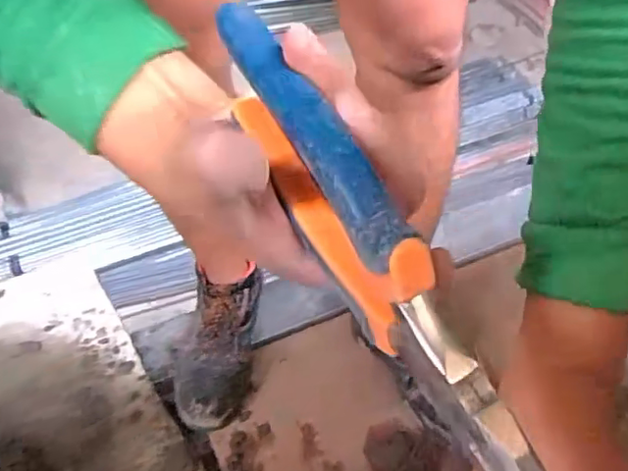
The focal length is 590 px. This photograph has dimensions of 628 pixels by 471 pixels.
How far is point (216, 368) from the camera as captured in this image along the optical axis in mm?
809

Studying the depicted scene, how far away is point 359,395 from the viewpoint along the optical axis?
0.828 metres

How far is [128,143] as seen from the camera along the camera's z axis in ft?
0.950

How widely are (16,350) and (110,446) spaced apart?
219mm

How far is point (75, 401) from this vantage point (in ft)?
2.711

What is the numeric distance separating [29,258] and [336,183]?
8.625 feet

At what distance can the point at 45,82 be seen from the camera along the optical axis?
0.276 meters

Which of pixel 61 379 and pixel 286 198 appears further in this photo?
pixel 61 379

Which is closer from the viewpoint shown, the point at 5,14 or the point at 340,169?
the point at 340,169

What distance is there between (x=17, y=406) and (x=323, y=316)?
1.473 feet

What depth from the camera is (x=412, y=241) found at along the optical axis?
6.95 inches

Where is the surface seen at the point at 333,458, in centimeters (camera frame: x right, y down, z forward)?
(2.7, 30.2, 77.5)

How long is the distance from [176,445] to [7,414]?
0.746 feet

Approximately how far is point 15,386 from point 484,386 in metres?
0.824

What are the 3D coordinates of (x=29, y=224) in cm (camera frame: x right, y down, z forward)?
(-123.6, -4.4, 264.4)

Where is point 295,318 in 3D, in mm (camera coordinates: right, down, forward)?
(-28, 133, 933)

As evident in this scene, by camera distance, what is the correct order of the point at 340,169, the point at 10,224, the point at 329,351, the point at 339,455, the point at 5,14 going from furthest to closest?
1. the point at 10,224
2. the point at 329,351
3. the point at 339,455
4. the point at 5,14
5. the point at 340,169

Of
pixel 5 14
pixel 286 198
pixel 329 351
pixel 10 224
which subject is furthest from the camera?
pixel 10 224

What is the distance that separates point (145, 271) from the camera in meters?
2.441

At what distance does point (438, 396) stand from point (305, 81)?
115mm

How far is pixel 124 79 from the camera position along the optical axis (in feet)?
0.927

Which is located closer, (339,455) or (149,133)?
(149,133)

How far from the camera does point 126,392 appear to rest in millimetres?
839
